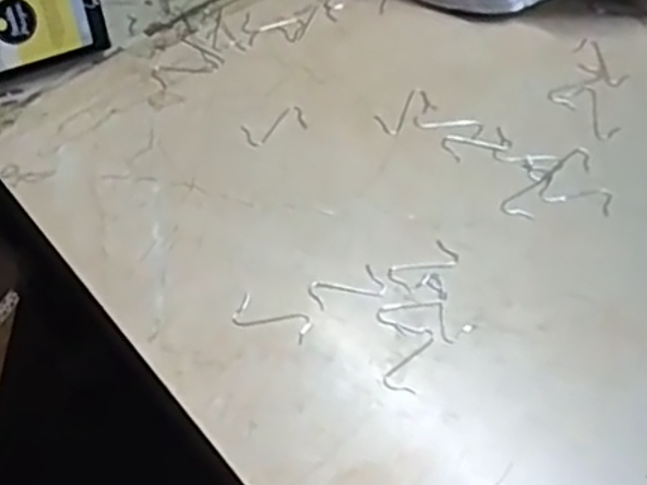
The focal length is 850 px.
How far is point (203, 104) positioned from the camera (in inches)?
18.18

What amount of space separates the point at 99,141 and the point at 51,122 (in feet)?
0.099

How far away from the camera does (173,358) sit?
14.91 inches

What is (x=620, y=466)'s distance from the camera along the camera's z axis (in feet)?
1.250

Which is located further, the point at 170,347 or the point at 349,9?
the point at 349,9

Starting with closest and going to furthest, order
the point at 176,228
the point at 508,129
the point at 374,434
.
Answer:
1. the point at 374,434
2. the point at 176,228
3. the point at 508,129

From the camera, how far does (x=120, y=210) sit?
1.367 ft

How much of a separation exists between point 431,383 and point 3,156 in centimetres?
24.0

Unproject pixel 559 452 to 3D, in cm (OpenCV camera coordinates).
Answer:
(10.0, 9.1, 38.0)

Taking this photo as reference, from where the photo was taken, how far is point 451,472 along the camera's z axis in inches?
14.51

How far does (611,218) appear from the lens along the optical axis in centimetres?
45.4

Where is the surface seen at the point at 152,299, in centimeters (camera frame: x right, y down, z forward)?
(-8.0, 2.7, 39.2)

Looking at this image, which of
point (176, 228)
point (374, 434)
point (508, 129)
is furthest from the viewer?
point (508, 129)

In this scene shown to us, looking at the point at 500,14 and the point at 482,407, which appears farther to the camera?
the point at 500,14

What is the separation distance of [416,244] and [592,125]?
12.7cm

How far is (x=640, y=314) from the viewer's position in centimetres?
42.2

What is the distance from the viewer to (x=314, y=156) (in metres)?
0.450

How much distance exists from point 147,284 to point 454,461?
0.159 m

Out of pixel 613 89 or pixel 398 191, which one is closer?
pixel 398 191

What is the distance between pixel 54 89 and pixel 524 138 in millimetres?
253

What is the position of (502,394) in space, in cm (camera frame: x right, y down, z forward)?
(7.8, 6.8, 39.1)

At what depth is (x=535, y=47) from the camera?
51.3 centimetres

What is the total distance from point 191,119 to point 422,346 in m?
0.171
